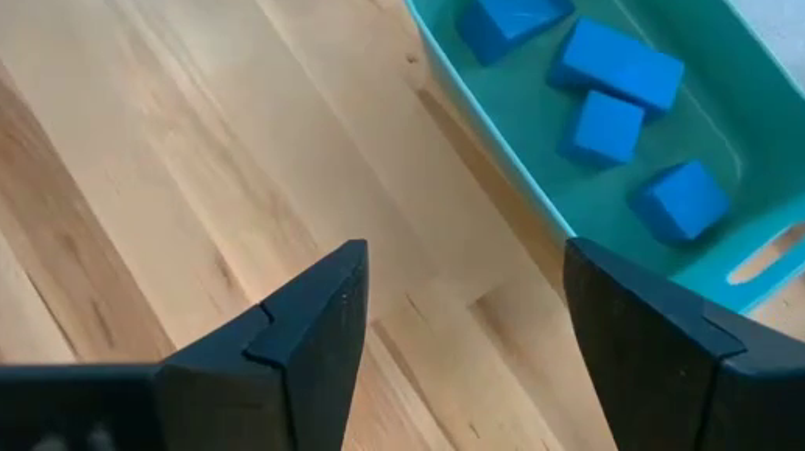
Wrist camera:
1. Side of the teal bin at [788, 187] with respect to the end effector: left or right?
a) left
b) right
b
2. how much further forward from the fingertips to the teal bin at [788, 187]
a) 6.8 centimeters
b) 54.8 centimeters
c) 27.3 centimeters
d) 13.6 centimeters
d
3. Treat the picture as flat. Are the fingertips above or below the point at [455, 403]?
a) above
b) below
a
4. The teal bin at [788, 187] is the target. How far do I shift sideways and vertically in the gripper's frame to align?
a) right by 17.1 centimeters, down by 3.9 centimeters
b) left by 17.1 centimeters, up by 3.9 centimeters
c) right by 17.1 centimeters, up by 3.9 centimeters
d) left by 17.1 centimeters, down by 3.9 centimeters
a
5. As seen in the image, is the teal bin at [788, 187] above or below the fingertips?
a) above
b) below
a
